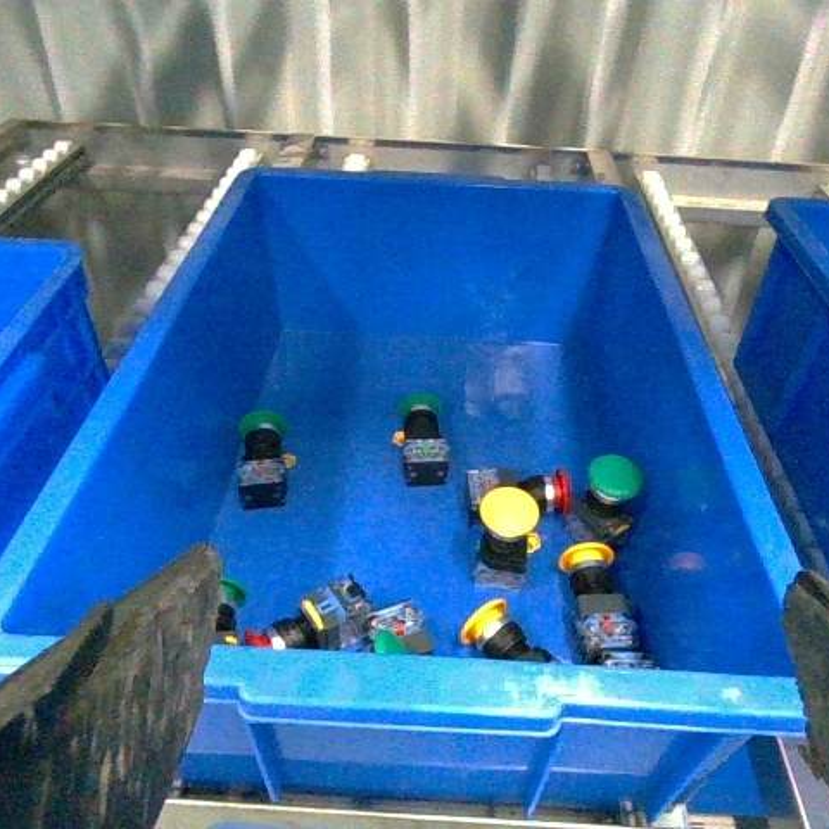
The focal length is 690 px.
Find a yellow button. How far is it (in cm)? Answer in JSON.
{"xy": [508, 513], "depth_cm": 46.4}
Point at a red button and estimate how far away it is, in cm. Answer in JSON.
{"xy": [556, 493], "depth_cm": 55.1}
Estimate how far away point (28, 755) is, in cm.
6.6
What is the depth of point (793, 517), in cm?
50.5
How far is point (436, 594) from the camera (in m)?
0.489
